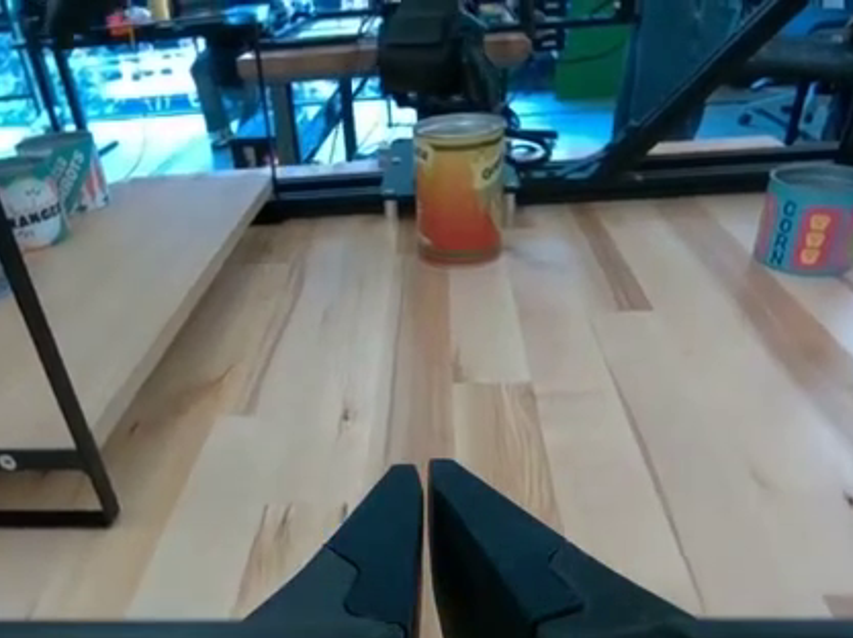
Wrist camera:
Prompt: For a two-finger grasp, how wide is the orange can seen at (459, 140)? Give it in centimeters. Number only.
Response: 6.3

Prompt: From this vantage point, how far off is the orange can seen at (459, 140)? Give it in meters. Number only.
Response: 0.464

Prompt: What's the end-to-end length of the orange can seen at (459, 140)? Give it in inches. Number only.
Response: 4.1

